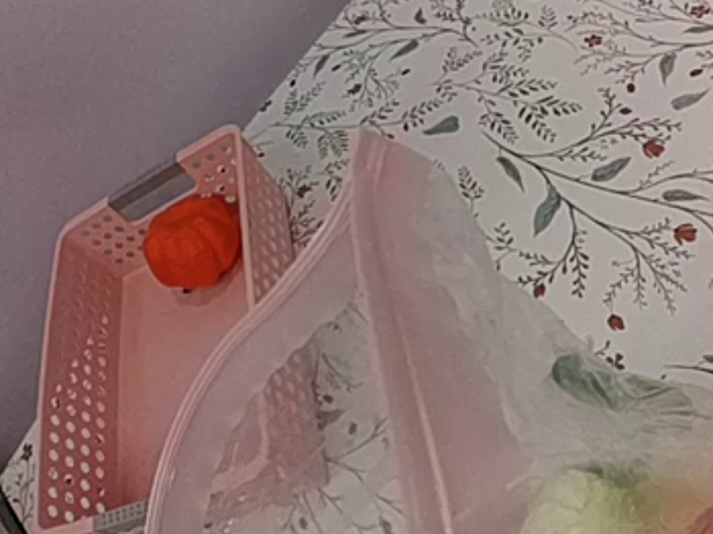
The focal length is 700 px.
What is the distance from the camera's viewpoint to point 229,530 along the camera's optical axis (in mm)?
456

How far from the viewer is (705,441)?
0.327 meters

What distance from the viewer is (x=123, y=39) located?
61.9cm

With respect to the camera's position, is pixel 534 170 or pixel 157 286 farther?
pixel 157 286

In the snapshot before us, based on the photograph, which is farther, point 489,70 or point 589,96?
point 489,70

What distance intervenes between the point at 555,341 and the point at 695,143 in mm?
172

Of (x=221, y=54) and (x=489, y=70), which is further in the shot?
(x=221, y=54)

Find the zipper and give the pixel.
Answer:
(418, 386)

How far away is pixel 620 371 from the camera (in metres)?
0.384

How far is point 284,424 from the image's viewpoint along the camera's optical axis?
0.447 metres

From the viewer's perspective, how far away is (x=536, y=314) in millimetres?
429

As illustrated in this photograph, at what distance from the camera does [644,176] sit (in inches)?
17.29

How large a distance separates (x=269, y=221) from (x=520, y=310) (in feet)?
0.668

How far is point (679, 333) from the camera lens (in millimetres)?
376

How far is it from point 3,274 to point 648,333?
1.840 feet

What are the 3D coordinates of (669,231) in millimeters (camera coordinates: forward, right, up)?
(410, 198, 23)

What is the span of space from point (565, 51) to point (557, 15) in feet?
0.163

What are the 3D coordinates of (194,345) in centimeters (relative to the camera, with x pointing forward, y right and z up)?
(55.7, -13.3, -6.4)
